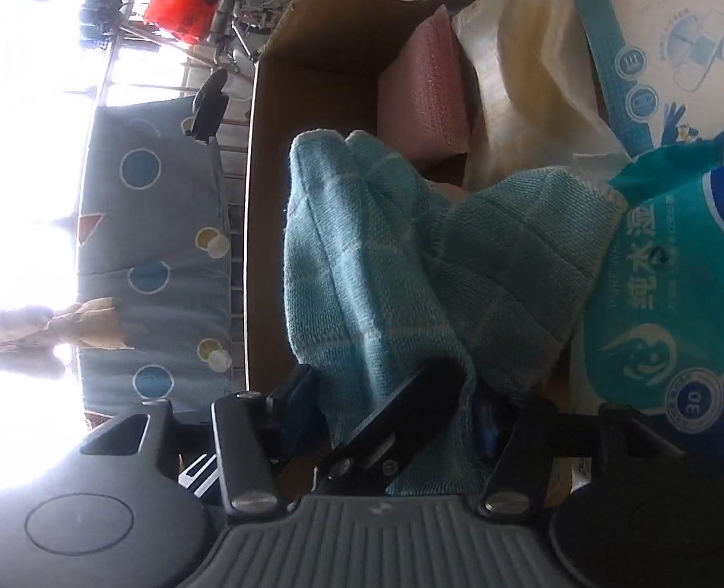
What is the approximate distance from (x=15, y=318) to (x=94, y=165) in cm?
92.2

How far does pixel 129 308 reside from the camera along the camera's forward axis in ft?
6.53

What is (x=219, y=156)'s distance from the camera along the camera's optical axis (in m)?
2.11

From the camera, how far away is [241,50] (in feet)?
5.17

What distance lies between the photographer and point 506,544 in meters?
0.05

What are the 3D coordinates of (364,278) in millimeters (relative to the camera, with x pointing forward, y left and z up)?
(118, -1, 4)

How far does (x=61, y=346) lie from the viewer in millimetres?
1408

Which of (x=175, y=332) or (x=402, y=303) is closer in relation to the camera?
(x=402, y=303)

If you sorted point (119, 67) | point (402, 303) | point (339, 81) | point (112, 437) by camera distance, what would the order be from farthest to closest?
point (119, 67) > point (339, 81) > point (402, 303) > point (112, 437)

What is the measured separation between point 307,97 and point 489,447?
276mm

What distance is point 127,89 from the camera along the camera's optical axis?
1.93 meters

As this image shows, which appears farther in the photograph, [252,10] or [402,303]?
[252,10]

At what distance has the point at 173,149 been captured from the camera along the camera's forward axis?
200.0 centimetres

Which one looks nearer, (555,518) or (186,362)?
(555,518)

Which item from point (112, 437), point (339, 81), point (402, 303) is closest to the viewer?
point (112, 437)

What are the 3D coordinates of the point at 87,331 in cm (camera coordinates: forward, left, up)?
(142.6, 107.4, -15.5)

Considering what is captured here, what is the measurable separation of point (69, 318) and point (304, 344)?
1.69 metres

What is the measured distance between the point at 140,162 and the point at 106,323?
93.3 centimetres

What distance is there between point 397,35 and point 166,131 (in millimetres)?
2122

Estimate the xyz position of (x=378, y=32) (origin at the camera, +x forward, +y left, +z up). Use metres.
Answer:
(0.257, -0.010, 0.180)

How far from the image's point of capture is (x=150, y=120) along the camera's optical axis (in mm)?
1934

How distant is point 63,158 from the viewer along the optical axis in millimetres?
1846

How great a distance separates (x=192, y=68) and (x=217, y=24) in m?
0.63
